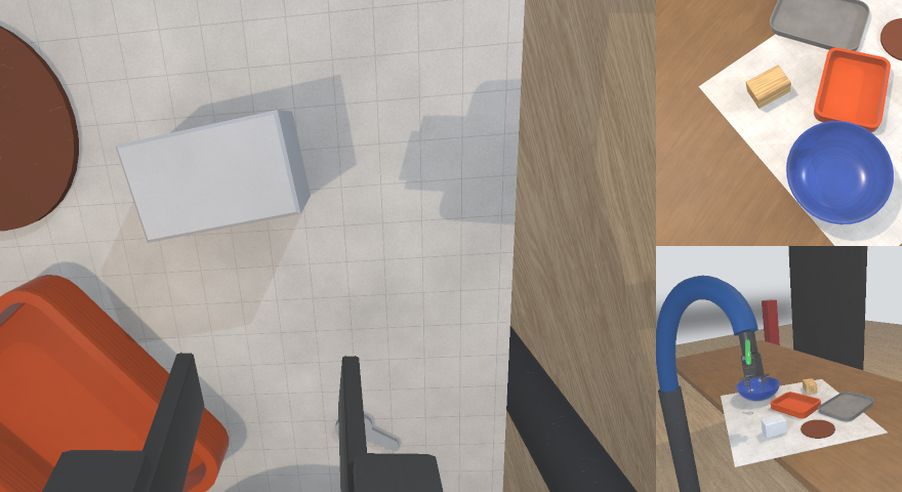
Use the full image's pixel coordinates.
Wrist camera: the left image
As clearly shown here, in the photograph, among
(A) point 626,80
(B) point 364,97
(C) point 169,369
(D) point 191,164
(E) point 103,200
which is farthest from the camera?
(A) point 626,80

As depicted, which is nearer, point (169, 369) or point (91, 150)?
point (91, 150)

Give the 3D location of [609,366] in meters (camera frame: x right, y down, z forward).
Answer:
(0.630, 0.270, 0.958)

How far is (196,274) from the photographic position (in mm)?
222

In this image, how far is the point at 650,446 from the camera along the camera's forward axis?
3.320 feet

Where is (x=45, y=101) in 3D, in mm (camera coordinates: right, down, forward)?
(-130, -66, 197)

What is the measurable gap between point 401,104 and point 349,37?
3.6cm

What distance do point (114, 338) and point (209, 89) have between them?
0.14m

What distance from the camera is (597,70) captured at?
31.04 inches

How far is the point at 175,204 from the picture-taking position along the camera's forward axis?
0.546 ft

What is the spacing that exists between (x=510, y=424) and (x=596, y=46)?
824mm

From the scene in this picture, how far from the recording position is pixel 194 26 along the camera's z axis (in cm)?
18.8

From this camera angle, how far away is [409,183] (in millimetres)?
202

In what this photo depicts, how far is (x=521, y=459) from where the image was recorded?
41.01 inches

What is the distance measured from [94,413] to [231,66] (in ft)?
0.68

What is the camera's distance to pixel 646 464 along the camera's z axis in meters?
1.03

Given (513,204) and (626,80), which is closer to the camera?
(513,204)
